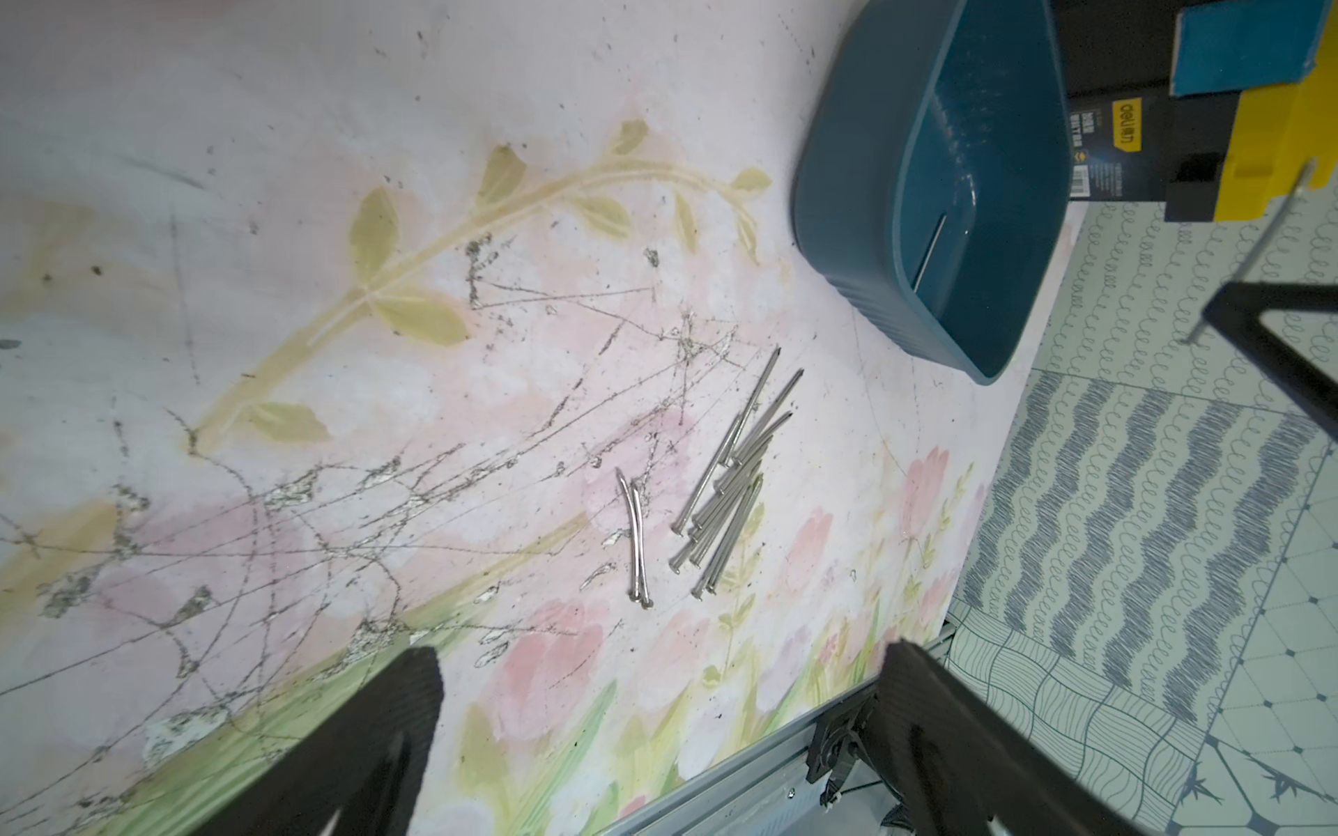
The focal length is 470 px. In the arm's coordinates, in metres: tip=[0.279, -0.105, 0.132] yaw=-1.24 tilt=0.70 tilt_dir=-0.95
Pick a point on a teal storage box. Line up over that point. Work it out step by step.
Teal storage box: pixel (936, 166)
Spot straight below the gripper: (471, 477)
Gap right in the picture ≈ 0.343 m
Gap up in the picture ≈ 0.135 m
Picture right, in the arm's axes = (cos(yaw), sin(yaw)) = (cos(-1.24), sin(-1.24)) = (0.325, -0.946)
Picture up, in the arm's axes = (-sin(yaw), cos(yaw)) = (0.946, 0.325)
Move = gap right · picture right + gap up · picture up = 0.343 · (0.325, -0.946) + 0.135 · (0.946, 0.325) = (0.239, -0.281) m
New position = tip + move = (0.279, -0.105) + (0.239, -0.281) = (0.518, -0.386) m
Length of the move = √(0.239² + (-0.281)²) = 0.369 m
Lined up to begin with (within 0.02 m)? 0.369 ≥ 0.02, so no
